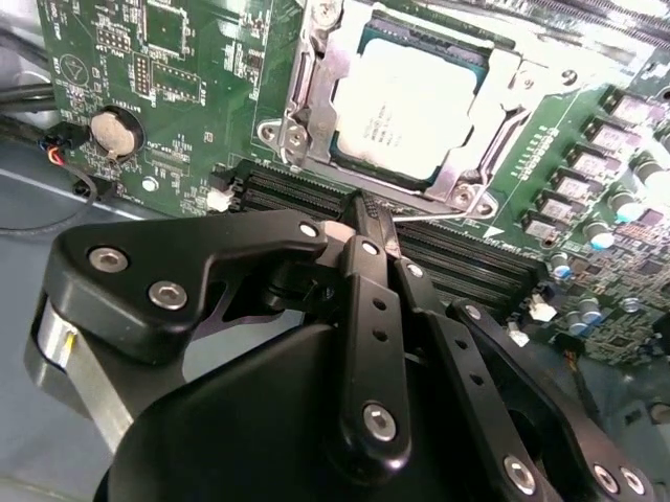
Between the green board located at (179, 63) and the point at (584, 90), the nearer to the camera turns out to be the point at (584, 90).
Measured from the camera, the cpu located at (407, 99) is 14.3 centimetres away.
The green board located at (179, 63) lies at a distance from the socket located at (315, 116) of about 5.8 centimetres.
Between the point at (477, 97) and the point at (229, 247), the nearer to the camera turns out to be the point at (229, 247).
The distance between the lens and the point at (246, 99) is 16.4 centimetres.
